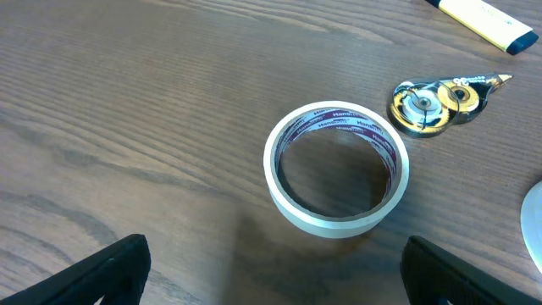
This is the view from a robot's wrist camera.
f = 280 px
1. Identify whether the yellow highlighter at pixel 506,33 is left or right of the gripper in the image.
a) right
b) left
a) right
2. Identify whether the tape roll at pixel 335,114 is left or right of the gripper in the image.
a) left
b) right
b) right
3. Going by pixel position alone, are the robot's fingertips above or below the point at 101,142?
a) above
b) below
b) below
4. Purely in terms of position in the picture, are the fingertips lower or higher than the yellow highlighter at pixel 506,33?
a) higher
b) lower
b) lower
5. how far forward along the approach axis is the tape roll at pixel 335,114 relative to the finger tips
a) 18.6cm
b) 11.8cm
b) 11.8cm
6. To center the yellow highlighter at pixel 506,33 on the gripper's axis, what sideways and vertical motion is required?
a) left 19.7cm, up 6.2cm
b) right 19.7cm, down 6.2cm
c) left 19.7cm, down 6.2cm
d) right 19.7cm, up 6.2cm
d) right 19.7cm, up 6.2cm
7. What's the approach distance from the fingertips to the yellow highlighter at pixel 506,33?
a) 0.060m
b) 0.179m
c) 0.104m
b) 0.179m
